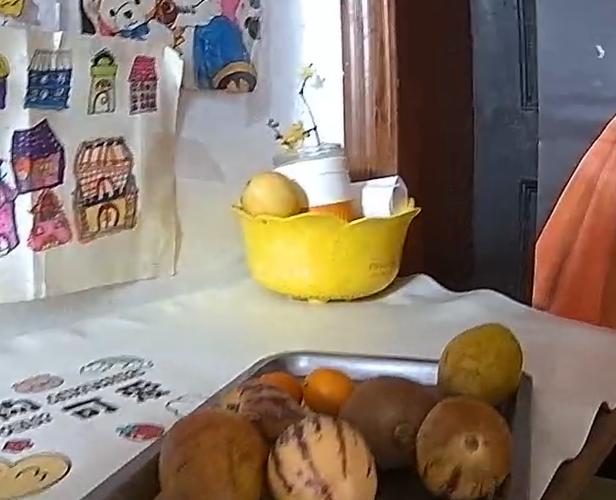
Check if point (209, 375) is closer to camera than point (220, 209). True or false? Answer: true
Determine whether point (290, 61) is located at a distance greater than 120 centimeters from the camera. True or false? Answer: false
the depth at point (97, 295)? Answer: 67.2 centimeters
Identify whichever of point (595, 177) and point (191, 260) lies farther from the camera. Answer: point (595, 177)
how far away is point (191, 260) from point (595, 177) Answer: 55.5 centimeters
